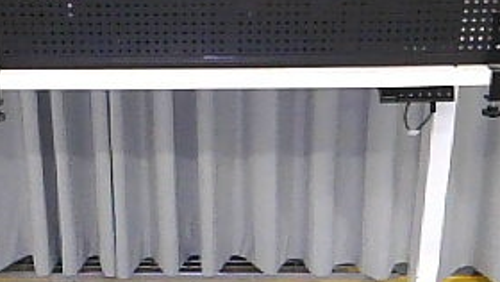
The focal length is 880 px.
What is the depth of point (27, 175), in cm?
236.6
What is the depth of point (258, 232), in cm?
242.8
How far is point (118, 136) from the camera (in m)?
2.274
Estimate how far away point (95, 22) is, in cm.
144.7
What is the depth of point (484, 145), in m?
2.328
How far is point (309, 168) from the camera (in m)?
2.334
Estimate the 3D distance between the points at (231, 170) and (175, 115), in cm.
22.5
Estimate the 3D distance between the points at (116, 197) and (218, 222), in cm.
28.1
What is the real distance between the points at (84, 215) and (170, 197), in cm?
25.4
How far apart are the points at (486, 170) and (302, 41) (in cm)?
104.3
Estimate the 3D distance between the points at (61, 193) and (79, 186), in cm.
5.1
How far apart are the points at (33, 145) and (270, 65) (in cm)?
96.7
